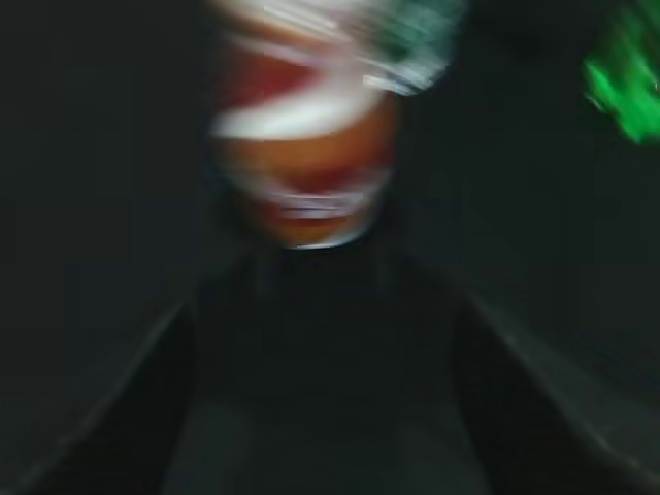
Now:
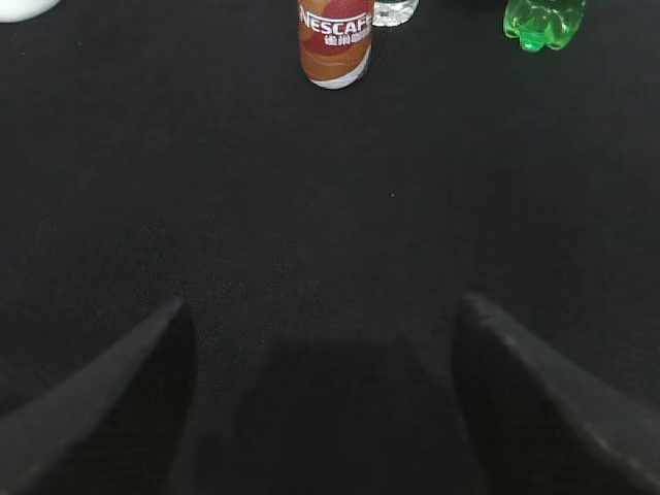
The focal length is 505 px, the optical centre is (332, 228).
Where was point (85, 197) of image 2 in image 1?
out of view
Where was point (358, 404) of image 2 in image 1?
out of view
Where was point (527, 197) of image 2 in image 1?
out of view
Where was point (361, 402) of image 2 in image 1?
out of view
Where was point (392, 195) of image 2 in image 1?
out of view
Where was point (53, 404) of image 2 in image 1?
on the gripper
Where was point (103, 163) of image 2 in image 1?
out of view
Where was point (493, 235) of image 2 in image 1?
out of view
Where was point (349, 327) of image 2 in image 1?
out of view
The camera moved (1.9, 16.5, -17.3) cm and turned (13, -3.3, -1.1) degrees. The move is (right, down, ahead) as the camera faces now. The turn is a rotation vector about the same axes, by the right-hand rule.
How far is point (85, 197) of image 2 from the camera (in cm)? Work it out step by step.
Same point in image 1: out of view, so can't triangulate
Estimated depth ≈ 30.8 cm
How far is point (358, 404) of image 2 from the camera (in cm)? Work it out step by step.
Same point in image 1: out of view, so can't triangulate
Estimated depth ≈ 24.3 cm
